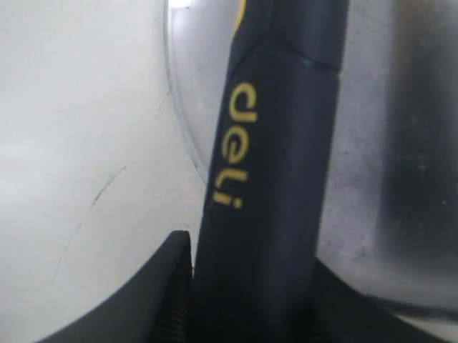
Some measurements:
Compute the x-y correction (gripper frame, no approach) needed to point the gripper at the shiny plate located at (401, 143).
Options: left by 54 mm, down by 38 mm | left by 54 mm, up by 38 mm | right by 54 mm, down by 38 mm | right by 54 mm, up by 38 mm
right by 54 mm, up by 38 mm
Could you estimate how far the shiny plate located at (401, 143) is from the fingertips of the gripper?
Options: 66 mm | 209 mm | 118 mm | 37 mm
66 mm
